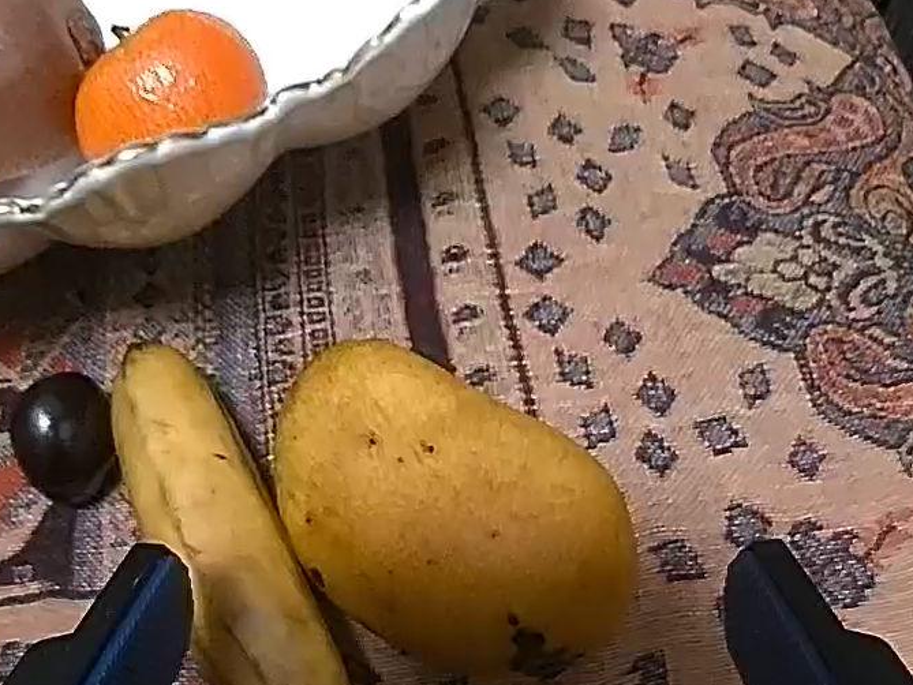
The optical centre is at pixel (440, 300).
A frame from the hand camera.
Locate the mango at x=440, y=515 in 3D relative to the camera. Output x, y, z in inches, where the axes are x right, y down, z forward.
(-0.1, 1.2, 5.4)

Measured from the camera, what are the coordinates of the banana along x right, y down, z forward? Please use inches.
(-1.9, 1.2, 5.8)

